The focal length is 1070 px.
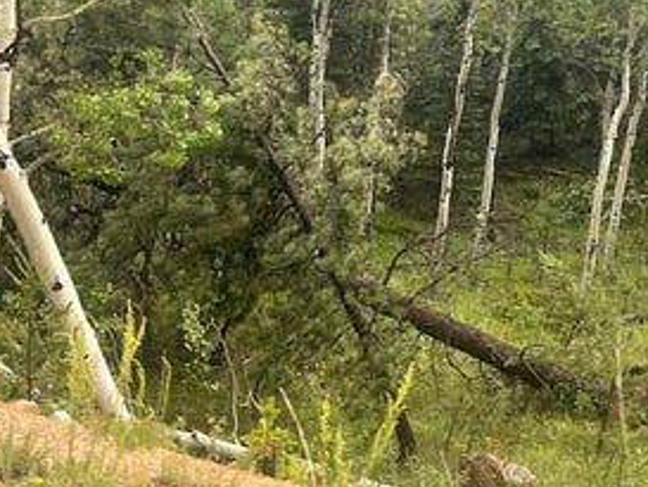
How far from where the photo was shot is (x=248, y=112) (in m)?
11.8

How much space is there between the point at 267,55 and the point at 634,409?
6.18m

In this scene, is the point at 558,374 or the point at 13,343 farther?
the point at 558,374

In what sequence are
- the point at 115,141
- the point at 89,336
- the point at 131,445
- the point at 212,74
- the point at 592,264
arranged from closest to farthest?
the point at 131,445 → the point at 89,336 → the point at 115,141 → the point at 212,74 → the point at 592,264

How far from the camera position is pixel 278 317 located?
11.9 metres

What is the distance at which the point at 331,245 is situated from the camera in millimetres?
12130

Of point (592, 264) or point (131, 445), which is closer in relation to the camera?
point (131, 445)

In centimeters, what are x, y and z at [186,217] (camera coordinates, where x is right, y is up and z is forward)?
(-151, 30, 1202)

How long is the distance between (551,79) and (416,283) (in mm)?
22681

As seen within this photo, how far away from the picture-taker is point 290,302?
11951mm

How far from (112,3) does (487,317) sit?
955cm

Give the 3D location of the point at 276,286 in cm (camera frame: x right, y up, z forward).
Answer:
(-52, -47, 1208)

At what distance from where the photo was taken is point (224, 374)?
12611 mm

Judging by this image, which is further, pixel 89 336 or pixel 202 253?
pixel 202 253

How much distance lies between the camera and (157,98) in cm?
981

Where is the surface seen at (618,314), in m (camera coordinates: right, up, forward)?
(3.57, -0.87, 12.74)

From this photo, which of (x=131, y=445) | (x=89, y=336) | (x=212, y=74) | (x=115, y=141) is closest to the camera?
(x=131, y=445)

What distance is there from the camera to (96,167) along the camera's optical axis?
1021 cm

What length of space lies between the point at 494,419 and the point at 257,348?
3226mm

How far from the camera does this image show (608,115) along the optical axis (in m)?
29.1

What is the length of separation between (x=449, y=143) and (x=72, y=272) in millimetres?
18199

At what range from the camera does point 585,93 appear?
1428 inches

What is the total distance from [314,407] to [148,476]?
6.79 metres
